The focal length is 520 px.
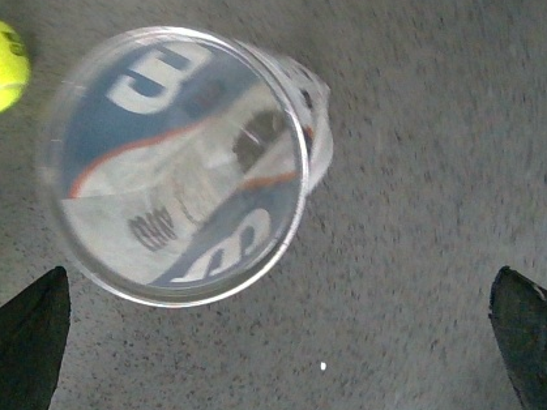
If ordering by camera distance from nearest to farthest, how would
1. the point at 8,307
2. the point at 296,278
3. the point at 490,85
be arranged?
the point at 8,307
the point at 490,85
the point at 296,278

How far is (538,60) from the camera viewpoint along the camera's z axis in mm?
312

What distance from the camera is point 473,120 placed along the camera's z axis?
322mm

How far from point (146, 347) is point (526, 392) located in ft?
1.02

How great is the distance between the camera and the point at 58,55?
1.182 feet

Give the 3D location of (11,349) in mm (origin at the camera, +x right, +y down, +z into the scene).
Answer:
(-39, 22, 75)

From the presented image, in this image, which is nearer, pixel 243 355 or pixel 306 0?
pixel 306 0

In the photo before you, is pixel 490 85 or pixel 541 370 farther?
pixel 490 85

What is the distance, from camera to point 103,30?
353 mm

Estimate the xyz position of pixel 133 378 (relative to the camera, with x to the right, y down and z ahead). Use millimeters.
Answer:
(-101, 125, 373)

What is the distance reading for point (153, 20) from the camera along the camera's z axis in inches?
13.66

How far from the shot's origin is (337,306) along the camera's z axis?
346 millimetres

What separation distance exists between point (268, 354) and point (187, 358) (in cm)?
5.8

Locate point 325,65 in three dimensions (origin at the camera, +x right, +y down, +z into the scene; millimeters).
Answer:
(33, -88, 332)

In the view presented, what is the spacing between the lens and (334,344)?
0.35 metres

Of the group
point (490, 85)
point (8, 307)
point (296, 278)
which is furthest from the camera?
point (296, 278)

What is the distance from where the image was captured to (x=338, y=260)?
0.34m

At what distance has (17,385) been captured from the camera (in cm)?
7.8

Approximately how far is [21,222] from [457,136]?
310mm

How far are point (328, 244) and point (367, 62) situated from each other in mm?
118

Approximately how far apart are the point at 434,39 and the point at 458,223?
0.11 m

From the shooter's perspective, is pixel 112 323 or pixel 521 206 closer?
pixel 521 206

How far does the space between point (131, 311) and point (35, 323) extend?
298 millimetres
